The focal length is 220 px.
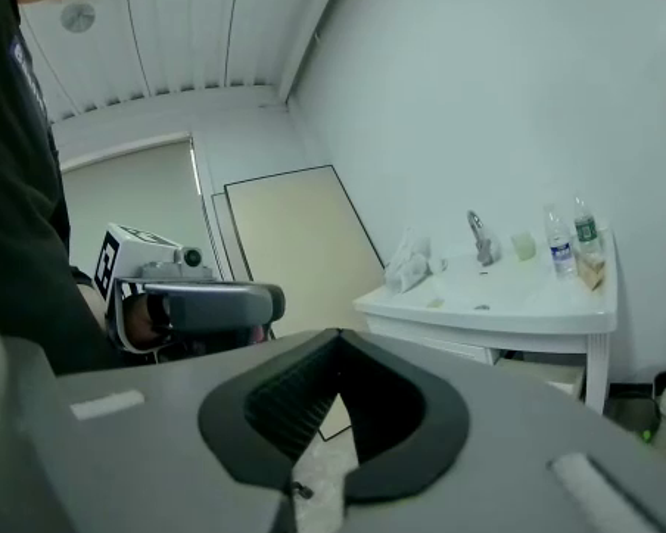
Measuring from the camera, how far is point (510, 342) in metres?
0.523

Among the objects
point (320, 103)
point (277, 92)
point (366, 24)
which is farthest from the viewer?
point (277, 92)

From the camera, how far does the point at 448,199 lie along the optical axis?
100.1cm

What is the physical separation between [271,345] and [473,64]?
1.154 metres

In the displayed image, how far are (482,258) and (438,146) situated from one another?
0.583 metres

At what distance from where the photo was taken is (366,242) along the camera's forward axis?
1.734m

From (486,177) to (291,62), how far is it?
6.429ft

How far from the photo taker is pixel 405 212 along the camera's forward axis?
1.299 m

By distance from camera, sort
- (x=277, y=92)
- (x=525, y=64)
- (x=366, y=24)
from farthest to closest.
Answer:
1. (x=277, y=92)
2. (x=366, y=24)
3. (x=525, y=64)

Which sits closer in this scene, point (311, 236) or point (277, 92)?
point (311, 236)

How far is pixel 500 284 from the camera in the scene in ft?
2.530

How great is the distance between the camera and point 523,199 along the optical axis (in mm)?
687

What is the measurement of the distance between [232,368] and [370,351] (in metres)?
0.053

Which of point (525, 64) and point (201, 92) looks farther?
point (201, 92)

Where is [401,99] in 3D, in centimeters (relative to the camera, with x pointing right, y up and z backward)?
(37.6, 90.7, -96.3)

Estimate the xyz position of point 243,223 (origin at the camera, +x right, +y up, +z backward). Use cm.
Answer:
(-62.0, 28.4, -146.7)

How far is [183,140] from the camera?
1.709m

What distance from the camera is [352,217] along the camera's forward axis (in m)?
1.749

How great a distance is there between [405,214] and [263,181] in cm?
107.9

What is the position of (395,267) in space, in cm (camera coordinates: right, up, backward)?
(33.0, -1.0, -115.7)

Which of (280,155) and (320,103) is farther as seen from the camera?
(280,155)

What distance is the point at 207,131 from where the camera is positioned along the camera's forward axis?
170.4 cm

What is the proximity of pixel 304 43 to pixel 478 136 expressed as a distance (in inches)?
66.66
